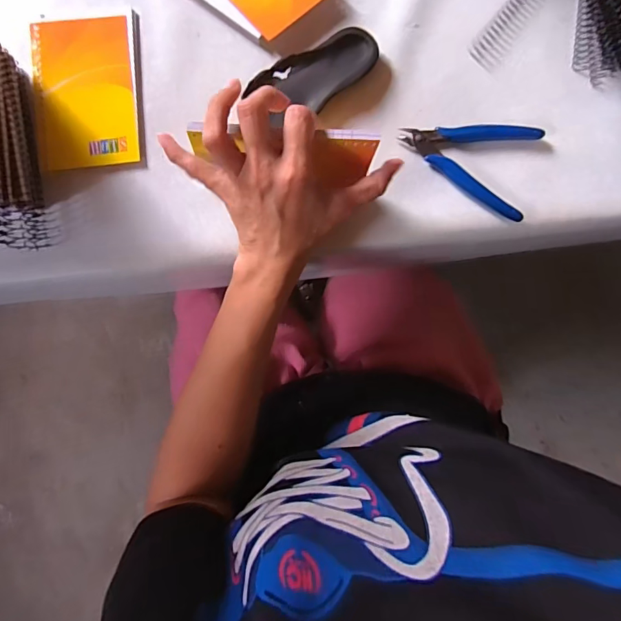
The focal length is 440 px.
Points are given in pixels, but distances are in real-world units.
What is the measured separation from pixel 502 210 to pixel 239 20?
27.6cm

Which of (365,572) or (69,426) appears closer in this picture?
(365,572)

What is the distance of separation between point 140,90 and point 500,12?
330 mm

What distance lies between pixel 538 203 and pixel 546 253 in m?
0.827

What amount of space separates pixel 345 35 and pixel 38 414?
117.1cm

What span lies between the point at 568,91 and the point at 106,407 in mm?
1127

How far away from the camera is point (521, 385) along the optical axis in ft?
4.035

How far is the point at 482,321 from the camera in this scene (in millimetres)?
1229

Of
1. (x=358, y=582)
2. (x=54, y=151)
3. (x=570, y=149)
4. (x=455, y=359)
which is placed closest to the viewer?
(x=358, y=582)

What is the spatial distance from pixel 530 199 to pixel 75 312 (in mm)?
1048

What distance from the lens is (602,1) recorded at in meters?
0.360

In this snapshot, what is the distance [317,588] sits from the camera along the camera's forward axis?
240 millimetres

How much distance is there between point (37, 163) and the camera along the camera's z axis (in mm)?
343

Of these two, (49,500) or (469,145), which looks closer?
(469,145)

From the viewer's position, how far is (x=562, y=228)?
0.368m

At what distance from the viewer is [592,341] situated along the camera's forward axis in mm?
1098

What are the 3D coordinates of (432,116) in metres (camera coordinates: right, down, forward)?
(0.108, -0.173, 0.369)

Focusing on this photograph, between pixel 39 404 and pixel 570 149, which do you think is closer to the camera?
pixel 570 149

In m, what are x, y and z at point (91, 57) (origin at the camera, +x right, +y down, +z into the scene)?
(-0.185, -0.215, 0.341)

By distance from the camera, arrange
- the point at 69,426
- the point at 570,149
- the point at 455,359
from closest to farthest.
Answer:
the point at 570,149
the point at 455,359
the point at 69,426

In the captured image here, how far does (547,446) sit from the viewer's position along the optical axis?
1.222 meters

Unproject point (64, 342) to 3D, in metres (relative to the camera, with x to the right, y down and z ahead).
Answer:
(-0.619, 0.069, 1.117)

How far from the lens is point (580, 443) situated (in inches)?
46.75
